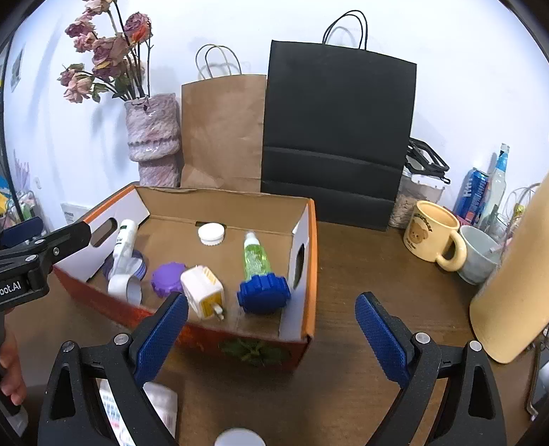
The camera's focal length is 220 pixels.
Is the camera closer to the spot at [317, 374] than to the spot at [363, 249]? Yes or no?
yes

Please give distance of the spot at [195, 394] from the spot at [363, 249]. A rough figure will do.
A straight line from the spot at [195, 394] to the spot at [363, 249] would be 31 centimetres long.

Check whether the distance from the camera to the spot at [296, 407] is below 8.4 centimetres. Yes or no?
no

